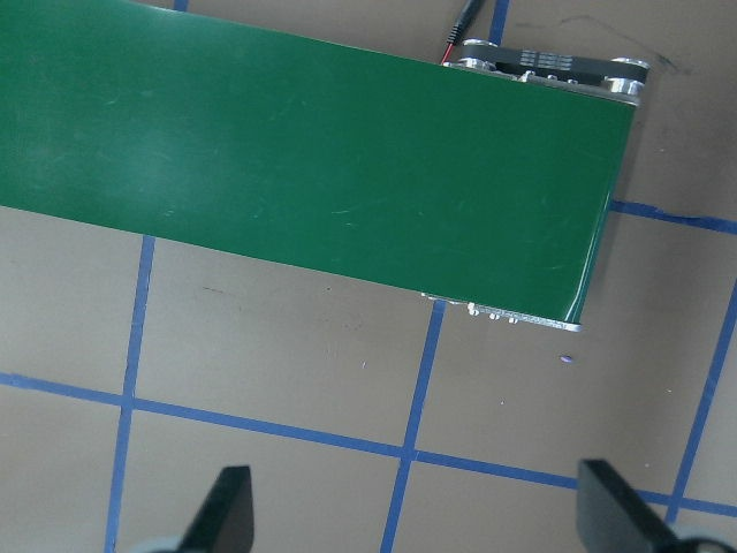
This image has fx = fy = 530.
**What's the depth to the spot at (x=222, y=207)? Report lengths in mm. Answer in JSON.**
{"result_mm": 361}

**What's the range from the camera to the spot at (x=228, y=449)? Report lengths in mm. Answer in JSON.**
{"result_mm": 463}

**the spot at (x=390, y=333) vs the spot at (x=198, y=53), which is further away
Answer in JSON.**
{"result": "spot at (x=390, y=333)"}

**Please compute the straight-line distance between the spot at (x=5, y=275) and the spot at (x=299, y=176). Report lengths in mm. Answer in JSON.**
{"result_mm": 280}

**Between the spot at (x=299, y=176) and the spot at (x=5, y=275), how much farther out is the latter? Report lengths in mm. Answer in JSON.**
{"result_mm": 85}

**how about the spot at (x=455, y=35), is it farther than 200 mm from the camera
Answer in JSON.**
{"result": true}

